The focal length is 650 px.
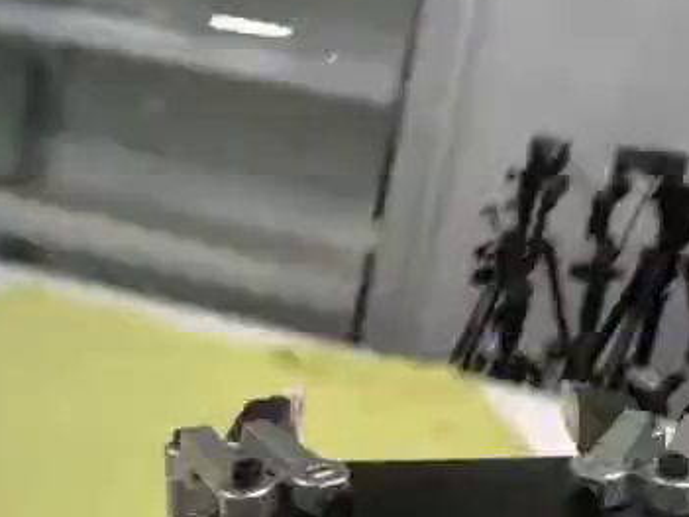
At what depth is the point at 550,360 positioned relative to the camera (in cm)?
117.5

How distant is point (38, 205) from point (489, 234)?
0.982 m

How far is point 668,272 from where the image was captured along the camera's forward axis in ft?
3.729

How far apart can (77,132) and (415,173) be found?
811 millimetres

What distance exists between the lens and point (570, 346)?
3.836ft

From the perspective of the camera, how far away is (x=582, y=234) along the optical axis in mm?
1532

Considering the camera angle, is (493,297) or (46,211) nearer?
(493,297)

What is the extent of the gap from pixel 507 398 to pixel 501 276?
1.826ft

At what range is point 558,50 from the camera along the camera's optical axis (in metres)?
1.504

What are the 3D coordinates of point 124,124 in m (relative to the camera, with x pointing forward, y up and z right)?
(1.599, 0.312, -0.509)

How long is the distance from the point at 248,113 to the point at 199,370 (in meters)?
1.061

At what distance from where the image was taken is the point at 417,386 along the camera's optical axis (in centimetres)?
59.1

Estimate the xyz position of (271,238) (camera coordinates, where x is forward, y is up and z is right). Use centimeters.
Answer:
(142.7, 4.2, -15.1)

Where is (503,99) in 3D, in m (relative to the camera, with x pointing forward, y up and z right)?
(1.547, 0.385, 0.387)

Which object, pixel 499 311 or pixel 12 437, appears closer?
pixel 12 437

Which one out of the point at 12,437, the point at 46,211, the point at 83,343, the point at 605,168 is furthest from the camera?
the point at 605,168

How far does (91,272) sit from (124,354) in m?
1.154

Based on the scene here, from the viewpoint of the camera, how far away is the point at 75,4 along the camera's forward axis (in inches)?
63.21

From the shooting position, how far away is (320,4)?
1.474 meters

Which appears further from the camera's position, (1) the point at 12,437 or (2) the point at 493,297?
(2) the point at 493,297

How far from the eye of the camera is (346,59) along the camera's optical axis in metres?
1.477

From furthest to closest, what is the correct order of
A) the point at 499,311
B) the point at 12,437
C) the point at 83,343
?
the point at 499,311, the point at 83,343, the point at 12,437

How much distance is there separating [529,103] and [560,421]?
3.709ft
